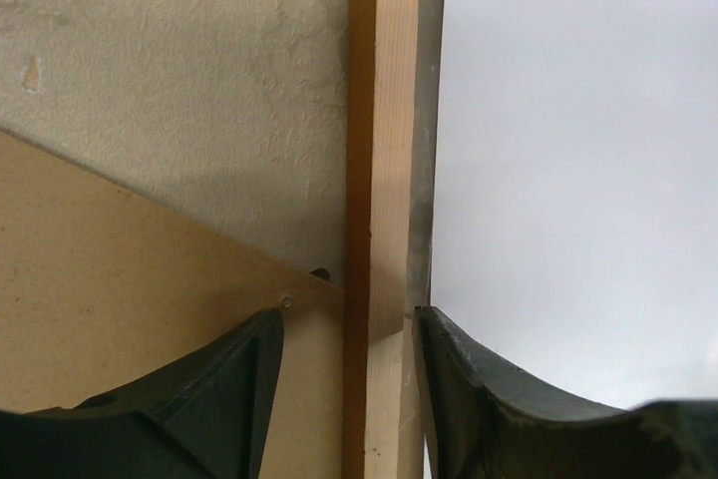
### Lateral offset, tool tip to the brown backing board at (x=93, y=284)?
Close to 7.5 centimeters to the left.

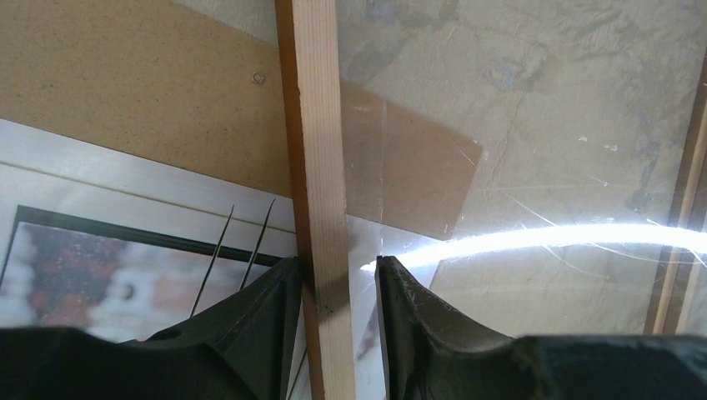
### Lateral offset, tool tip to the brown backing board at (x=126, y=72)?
Close to 6.6 centimeters to the left.

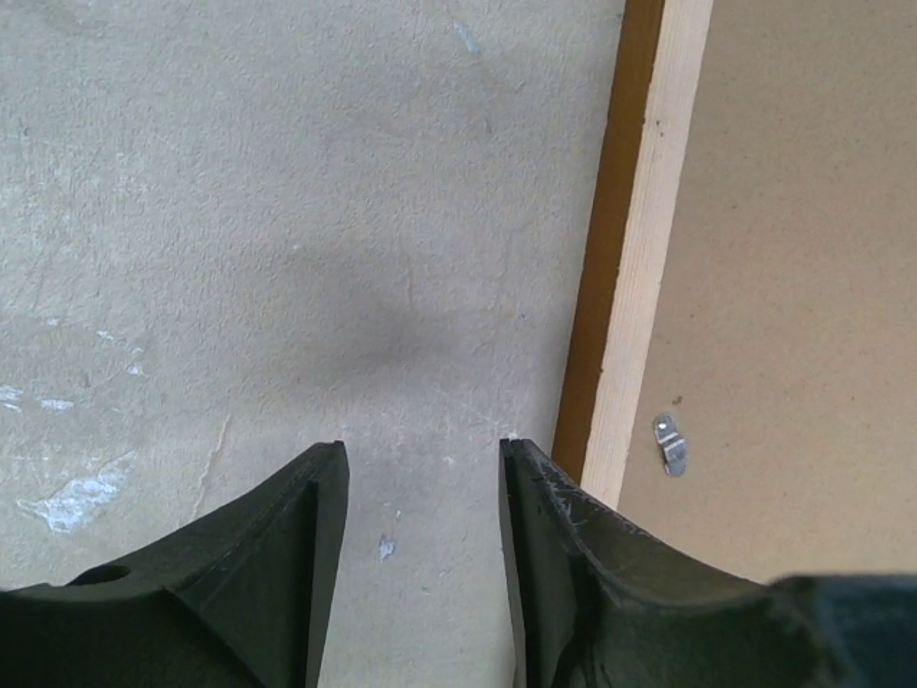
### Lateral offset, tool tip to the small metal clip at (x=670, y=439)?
Close to 8.2 centimeters to the right.

